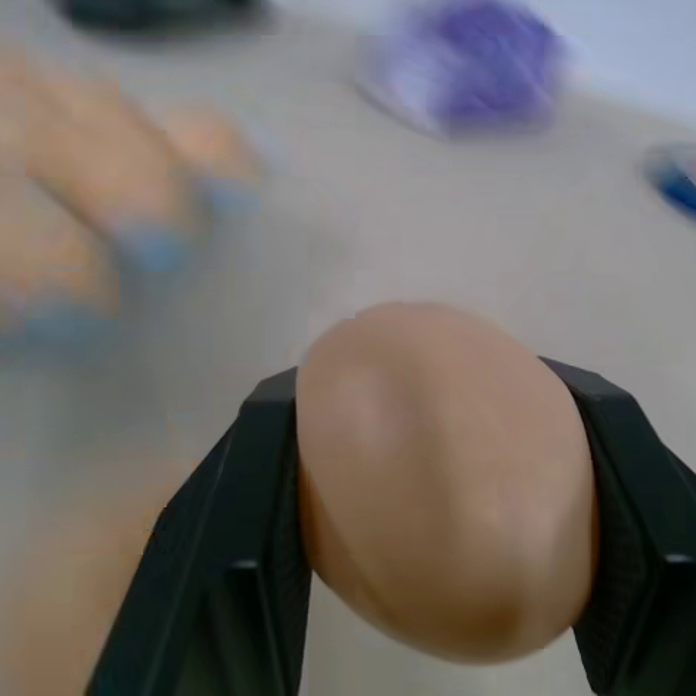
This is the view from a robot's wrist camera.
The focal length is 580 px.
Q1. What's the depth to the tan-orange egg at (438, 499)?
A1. 2.4 inches

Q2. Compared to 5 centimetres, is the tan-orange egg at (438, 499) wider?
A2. no

